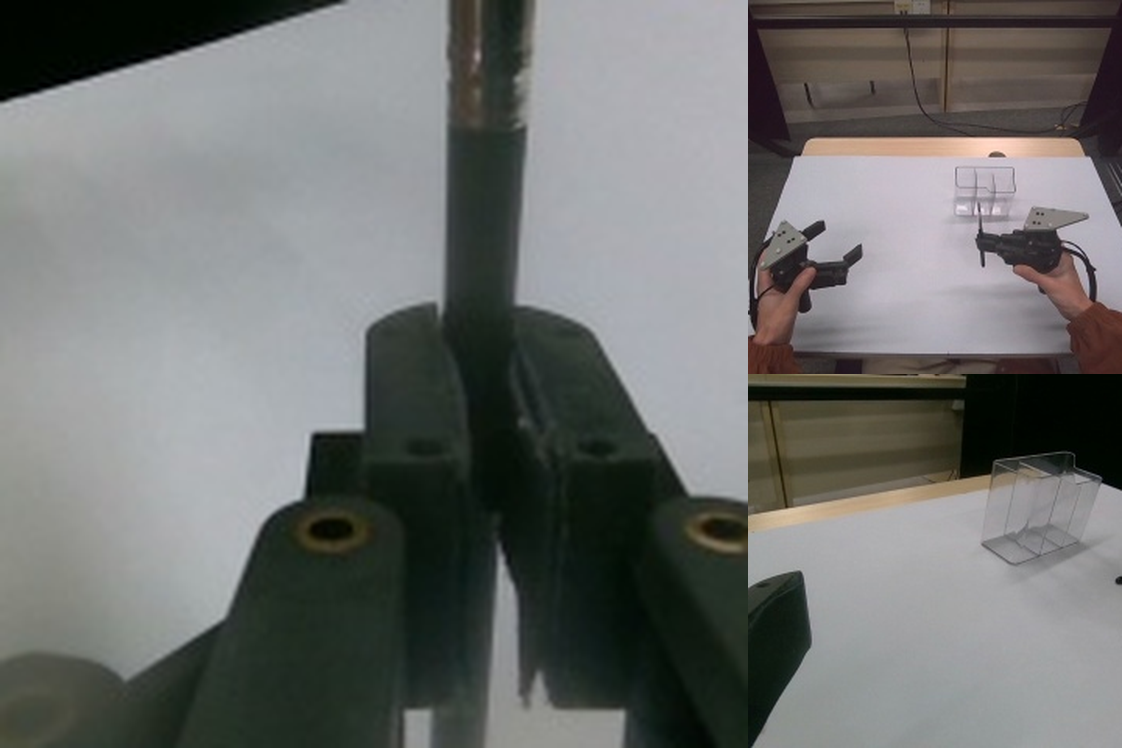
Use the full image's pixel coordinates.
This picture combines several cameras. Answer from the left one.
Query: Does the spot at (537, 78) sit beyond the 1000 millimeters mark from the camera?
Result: No
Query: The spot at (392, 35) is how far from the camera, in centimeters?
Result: Approx. 49.5 centimeters
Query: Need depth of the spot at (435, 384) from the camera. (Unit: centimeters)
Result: Approx. 9.0 centimeters
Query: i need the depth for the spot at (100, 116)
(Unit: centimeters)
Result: Approx. 46.8 centimeters
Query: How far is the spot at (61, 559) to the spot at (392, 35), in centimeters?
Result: Approx. 34.9 centimeters
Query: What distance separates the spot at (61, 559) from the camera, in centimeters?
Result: Approx. 25.6 centimeters
